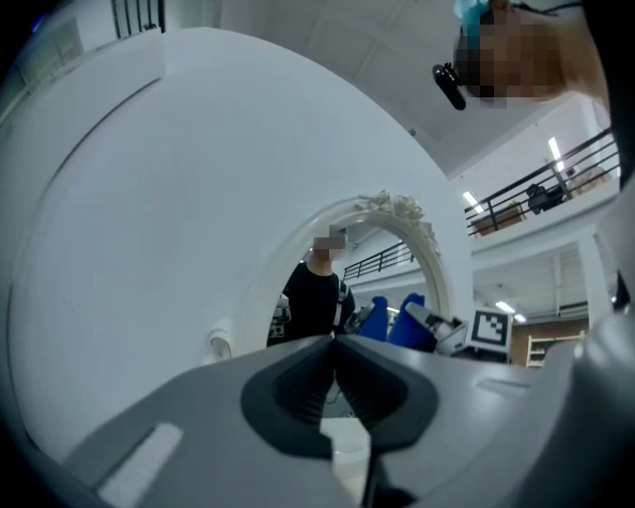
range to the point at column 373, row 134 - 538 millimetres
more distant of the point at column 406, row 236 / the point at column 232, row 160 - the point at column 406, row 236
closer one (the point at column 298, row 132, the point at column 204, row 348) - the point at column 204, row 348
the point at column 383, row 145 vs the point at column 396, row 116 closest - the point at column 383, row 145
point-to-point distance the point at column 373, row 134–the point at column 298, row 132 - 340 millimetres
